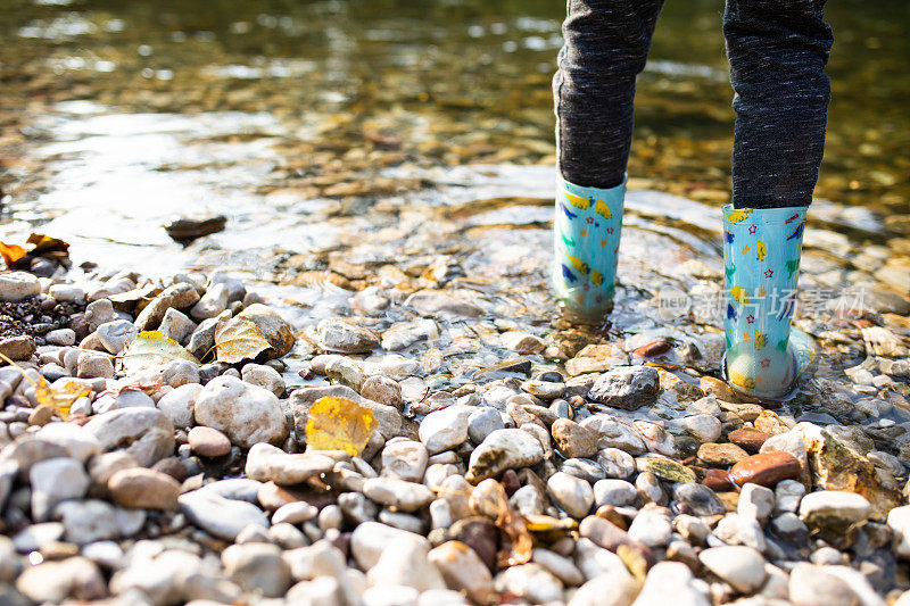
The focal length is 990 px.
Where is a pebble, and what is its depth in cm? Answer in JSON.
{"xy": [240, 412], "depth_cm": 102.4}
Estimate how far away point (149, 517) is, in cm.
87.6
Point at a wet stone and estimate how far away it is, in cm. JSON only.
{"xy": [766, 468], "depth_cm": 102.2}
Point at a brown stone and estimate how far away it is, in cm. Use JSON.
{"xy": [143, 489], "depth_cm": 86.9}
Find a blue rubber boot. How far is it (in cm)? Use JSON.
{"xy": [763, 300], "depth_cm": 113.3}
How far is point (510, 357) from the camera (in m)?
1.264
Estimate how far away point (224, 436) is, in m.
1.009
